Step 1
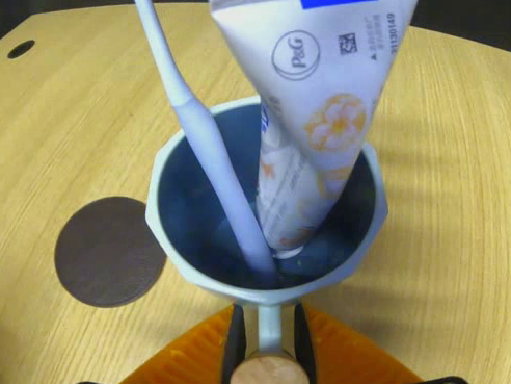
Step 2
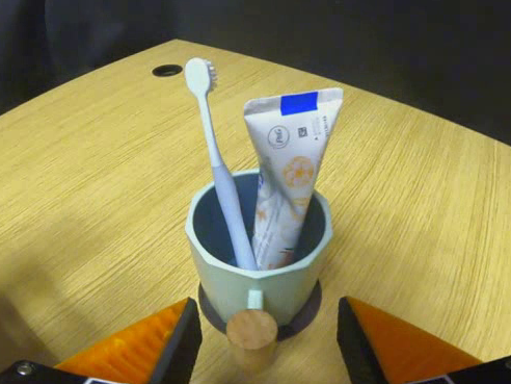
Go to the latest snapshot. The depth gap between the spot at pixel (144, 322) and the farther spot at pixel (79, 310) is 9.9cm.
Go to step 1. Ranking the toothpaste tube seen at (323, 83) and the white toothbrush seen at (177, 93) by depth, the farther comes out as the white toothbrush.
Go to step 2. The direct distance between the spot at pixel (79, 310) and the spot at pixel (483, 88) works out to 52.3cm.
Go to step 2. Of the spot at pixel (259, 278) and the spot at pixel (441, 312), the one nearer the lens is the spot at pixel (259, 278).
